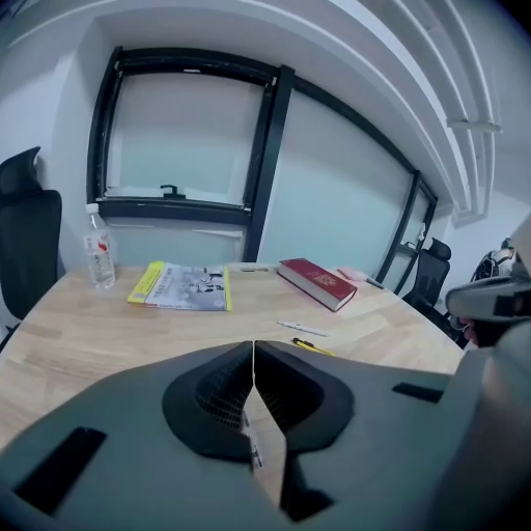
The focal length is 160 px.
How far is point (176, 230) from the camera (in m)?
0.860
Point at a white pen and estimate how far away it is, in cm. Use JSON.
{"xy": [284, 324], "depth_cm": 37.5}
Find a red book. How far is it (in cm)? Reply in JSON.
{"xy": [330, 290], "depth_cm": 47.2}
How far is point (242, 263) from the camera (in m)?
0.663
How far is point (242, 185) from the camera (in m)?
0.852
